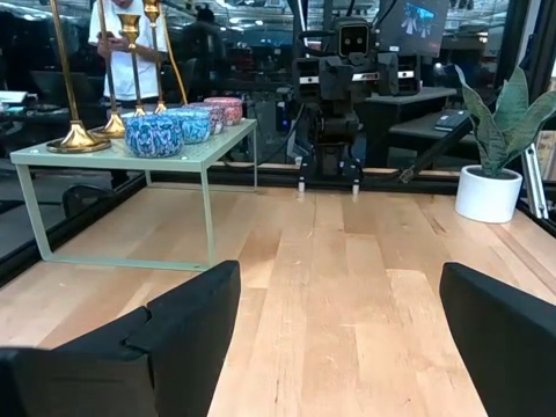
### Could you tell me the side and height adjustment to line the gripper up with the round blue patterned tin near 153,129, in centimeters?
17.4 cm left, 0.2 cm up

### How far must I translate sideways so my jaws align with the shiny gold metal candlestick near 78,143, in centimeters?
27.0 cm left

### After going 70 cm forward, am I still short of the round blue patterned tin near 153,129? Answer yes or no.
no

